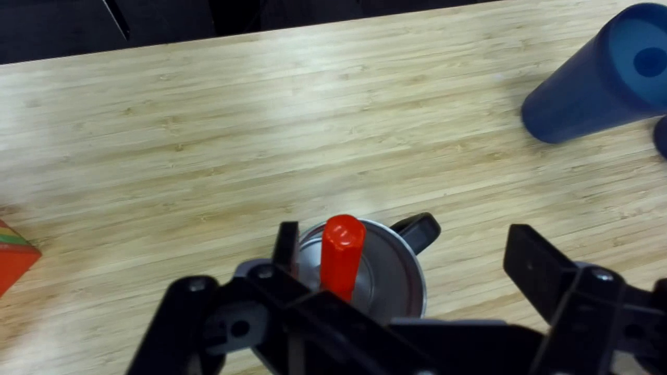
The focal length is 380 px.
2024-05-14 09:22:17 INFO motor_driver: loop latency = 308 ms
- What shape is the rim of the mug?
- The rim of the mug is round.
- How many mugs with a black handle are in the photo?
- There is one mug with a black handle.
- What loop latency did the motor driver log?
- 308 ms
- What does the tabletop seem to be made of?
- Light wood or bamboo
- For the slim red-orange rod at pixel x=342, y=255 and the point at x=526, y=141, whose distance to the camera is larger?
- The point at x=526, y=141.
